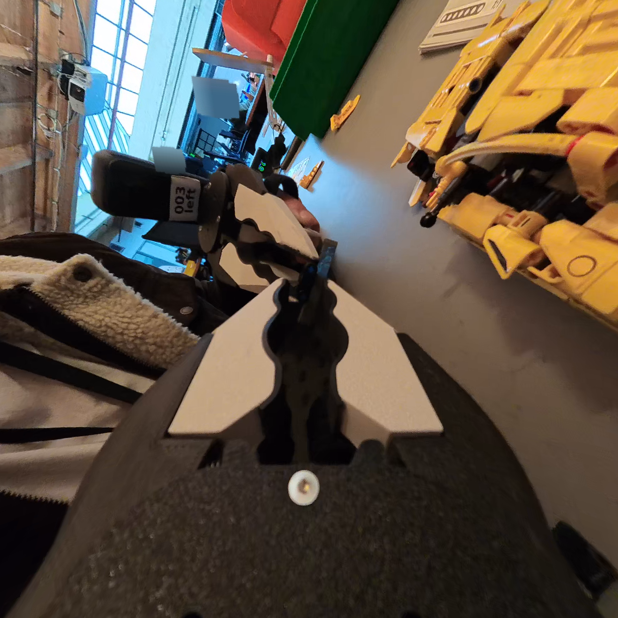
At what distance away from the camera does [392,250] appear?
0.707 ft

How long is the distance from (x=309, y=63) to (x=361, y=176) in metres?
0.25

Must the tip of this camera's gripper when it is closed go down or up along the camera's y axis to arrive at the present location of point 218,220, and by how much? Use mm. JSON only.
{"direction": "up", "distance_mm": 61}

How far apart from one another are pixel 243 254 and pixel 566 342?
0.643 feet

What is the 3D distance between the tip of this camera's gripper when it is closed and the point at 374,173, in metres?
0.20

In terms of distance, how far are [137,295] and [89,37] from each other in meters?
5.66

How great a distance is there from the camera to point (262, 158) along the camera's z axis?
31.89 inches

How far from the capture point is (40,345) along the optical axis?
245 mm

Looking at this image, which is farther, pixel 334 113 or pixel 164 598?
pixel 334 113

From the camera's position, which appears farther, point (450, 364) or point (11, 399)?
point (11, 399)

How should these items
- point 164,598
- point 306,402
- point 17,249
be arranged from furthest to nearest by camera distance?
point 17,249 → point 306,402 → point 164,598

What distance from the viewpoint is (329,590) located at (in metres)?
0.04

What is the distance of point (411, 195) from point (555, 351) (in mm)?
158

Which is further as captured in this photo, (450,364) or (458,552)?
(450,364)

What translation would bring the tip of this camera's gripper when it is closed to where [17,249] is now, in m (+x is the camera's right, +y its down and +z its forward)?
(-0.322, -0.051, 0.135)

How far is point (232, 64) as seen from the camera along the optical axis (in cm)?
79.9

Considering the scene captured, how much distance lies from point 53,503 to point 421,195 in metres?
0.35

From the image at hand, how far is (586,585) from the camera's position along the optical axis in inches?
3.13

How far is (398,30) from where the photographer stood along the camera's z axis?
34.4 cm

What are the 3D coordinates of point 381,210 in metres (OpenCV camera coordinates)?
(0.069, -0.093, 0.247)

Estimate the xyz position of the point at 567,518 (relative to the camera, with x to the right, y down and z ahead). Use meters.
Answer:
(0.091, 0.073, 0.091)

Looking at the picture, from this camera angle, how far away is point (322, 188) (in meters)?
0.40

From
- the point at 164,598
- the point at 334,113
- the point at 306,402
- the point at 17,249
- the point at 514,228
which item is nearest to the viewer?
the point at 164,598

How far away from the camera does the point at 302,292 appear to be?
0.16 m

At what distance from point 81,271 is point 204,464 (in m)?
0.27

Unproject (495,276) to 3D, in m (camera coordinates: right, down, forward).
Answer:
(0.099, -0.018, 0.139)

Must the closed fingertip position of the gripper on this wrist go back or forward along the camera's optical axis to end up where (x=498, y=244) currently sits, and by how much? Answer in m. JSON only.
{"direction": "back", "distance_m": 0.052}
